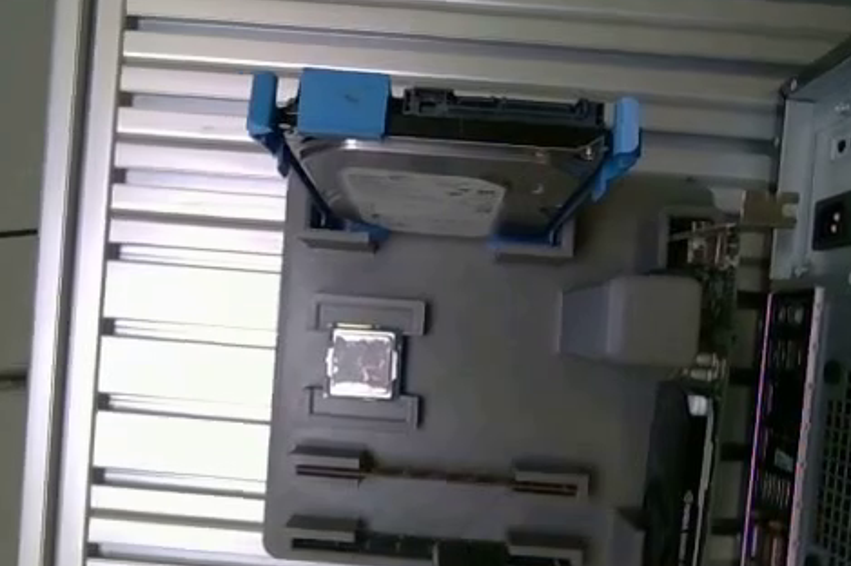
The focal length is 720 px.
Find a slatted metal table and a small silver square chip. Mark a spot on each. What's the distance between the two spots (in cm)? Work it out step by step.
Slatted metal table: pixel (184, 320), depth ≈ 36.9 cm
Small silver square chip: pixel (363, 363), depth ≈ 34.9 cm
Difference across the image ≈ 9.7 cm
Depth difference = 36.9 − 34.9 = 2.0 cm
Total distance = √(difference across the image² + depth difference²) = √(9.7² + 2.0²) = 9.9 cm
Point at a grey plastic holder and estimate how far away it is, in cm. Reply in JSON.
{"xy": [470, 372], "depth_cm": 35.9}
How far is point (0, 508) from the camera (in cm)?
116.5
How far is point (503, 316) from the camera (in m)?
0.359
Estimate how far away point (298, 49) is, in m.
0.366
